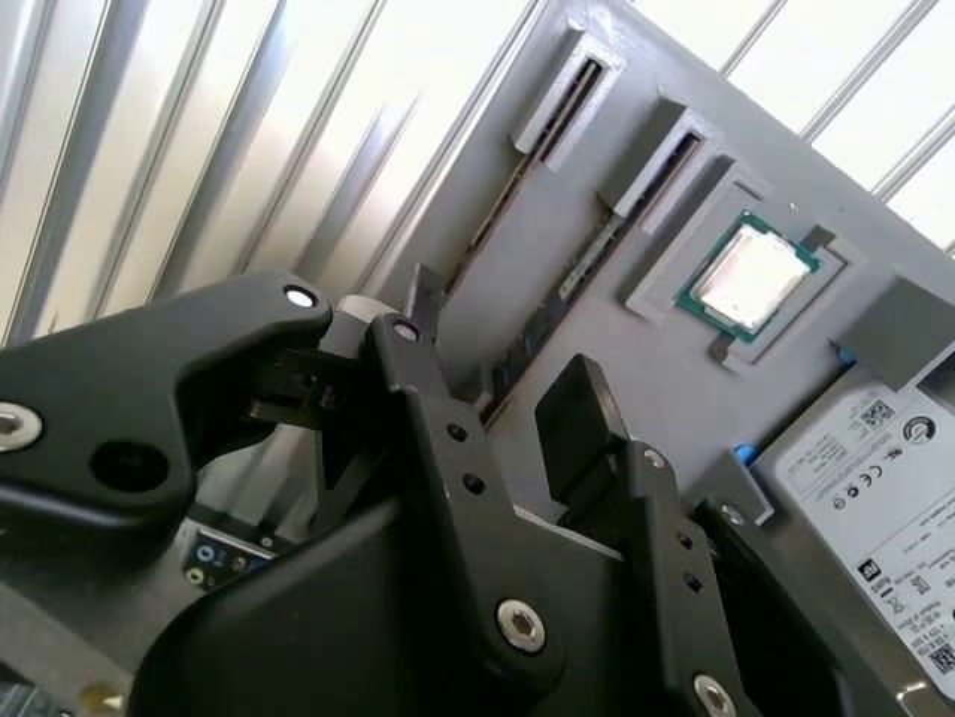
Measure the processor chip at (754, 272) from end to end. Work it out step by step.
Real span ~ 3.6 cm
Endpoints: (715, 323), (783, 236)
Apparent span = sqrt((783 - 715)**2 + (323 - 236)**2) = 110 px
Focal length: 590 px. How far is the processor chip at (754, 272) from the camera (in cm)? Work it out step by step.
Depth = focal length * real span / apparent span = 590 * 3.6 / 110 = 19.3 cm
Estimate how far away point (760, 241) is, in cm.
19.6
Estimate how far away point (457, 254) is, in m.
0.207
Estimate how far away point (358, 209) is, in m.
0.203
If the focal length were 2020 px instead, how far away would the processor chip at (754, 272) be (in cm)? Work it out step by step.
Depth = focal length * real span / apparent span = 2020 * 3.6 / 110 = 66.1 cm
